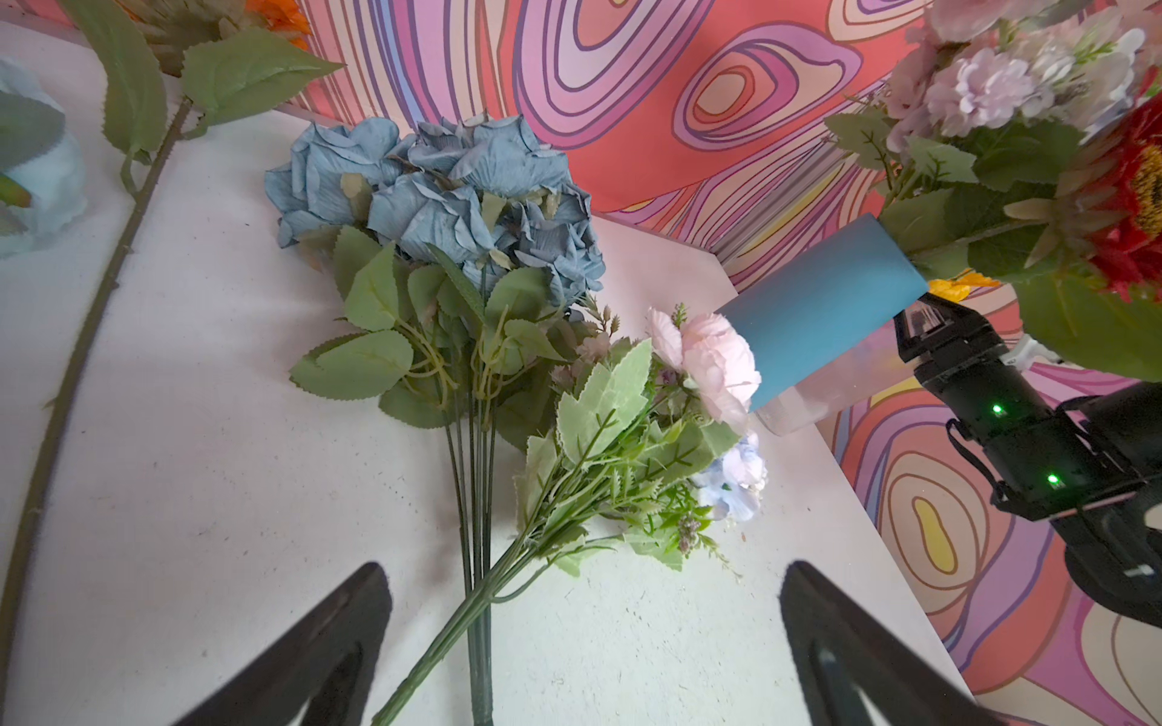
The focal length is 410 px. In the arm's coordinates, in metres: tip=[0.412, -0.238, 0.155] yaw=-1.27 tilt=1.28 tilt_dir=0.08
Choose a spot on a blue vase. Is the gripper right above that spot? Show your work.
Blue vase: at (817, 307)
Where the gripper would land: (405, 663)
Offset right in the picture ≈ 0.210 m
Offset up in the picture ≈ 0.211 m
Picture right, in the arm's axes = (cos(yaw), sin(yaw)) = (cos(-1.27), sin(-1.27)) = (0.296, -0.955)
Picture up, in the arm's axes = (-sin(yaw), cos(yaw)) = (0.955, 0.296)
Move = offset right * picture right + offset up * picture up = 0.210 * (0.296, -0.955) + 0.211 * (0.955, 0.296) = (0.264, -0.138) m
Goal = tip + move = (0.412, -0.238) + (0.264, -0.138) = (0.676, -0.376) m
Length of the move = sqrt(0.264^2 + (-0.138)^2) = 0.298 m
Lined up (within 0.02 m)? 0.298 >= 0.02, so no
